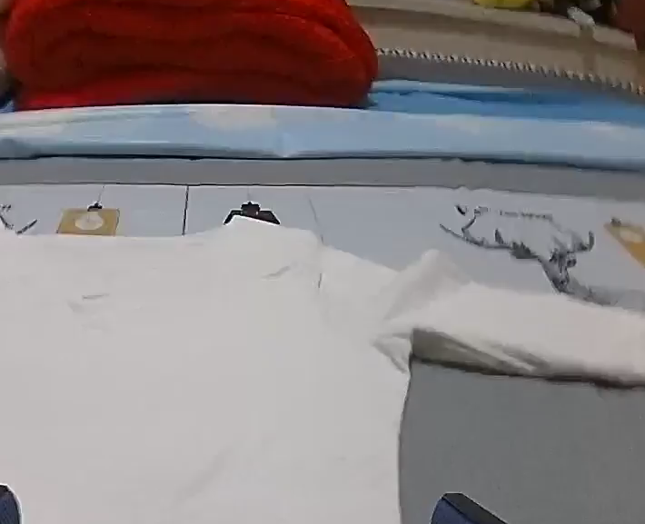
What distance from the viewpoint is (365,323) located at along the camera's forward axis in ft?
1.750

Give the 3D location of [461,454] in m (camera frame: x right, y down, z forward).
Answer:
(0.091, 0.120, 0.416)

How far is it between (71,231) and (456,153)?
1.714ft

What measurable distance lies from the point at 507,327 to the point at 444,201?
10.56 inches

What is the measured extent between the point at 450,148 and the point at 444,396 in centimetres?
52.4

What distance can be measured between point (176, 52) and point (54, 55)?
0.617ft

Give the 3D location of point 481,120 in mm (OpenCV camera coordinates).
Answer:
(247, -221, 1021)

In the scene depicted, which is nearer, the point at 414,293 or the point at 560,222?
the point at 414,293

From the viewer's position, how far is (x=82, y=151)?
2.747 ft

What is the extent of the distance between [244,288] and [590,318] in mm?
310

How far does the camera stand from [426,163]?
0.900 meters

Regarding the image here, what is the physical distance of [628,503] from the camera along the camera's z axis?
1.257 ft

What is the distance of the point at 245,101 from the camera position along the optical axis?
103.5 centimetres

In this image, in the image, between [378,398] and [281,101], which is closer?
[378,398]

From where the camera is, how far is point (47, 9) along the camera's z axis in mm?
893

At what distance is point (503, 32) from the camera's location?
1.529 m

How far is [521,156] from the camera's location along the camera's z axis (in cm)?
93.4

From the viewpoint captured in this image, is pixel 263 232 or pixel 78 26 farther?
pixel 78 26

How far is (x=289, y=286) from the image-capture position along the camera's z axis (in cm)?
58.0

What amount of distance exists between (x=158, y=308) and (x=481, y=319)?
0.878 feet

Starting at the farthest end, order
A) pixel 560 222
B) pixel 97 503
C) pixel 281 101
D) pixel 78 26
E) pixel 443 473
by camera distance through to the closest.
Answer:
pixel 281 101
pixel 78 26
pixel 560 222
pixel 443 473
pixel 97 503

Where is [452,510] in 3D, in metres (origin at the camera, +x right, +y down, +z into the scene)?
(0.025, 0.045, 0.118)

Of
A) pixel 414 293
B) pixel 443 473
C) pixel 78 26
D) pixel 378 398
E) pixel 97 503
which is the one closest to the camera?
pixel 97 503
